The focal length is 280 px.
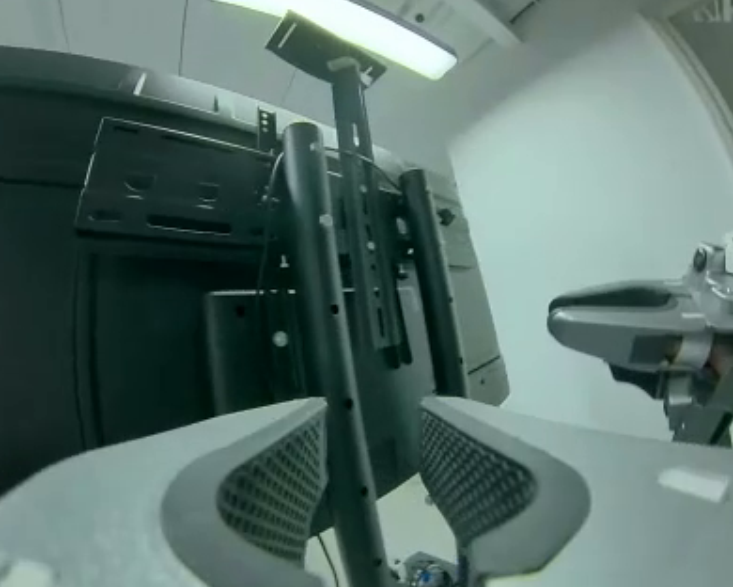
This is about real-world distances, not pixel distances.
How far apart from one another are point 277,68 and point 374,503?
2078 mm

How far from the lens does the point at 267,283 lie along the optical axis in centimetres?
32.6

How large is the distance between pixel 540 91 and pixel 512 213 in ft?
2.364

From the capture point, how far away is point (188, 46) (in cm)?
109.5

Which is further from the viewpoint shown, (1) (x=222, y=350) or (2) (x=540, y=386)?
(2) (x=540, y=386)

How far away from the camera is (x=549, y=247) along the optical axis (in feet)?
4.232

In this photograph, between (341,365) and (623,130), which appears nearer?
(341,365)

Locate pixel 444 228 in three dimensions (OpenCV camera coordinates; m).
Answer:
(0.159, -0.130, 0.553)

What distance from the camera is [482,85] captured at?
4.884ft

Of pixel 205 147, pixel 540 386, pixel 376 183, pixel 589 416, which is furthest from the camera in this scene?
pixel 540 386

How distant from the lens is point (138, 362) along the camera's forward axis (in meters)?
0.242

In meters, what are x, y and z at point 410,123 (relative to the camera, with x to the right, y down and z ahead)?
(0.374, -1.432, 2.126)

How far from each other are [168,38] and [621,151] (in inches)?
93.48

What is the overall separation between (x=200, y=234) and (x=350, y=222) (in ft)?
0.624

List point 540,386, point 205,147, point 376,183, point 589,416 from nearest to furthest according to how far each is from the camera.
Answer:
1. point 205,147
2. point 376,183
3. point 589,416
4. point 540,386

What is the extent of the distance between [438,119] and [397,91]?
375mm

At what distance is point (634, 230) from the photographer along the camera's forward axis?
93.1cm

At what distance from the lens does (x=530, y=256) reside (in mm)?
1385

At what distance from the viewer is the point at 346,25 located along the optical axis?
0.892m

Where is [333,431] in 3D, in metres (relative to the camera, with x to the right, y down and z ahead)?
(-0.031, 0.131, 0.257)

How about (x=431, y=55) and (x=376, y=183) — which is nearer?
(x=376, y=183)

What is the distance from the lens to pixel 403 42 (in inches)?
39.45

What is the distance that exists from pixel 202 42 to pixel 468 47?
165.8cm
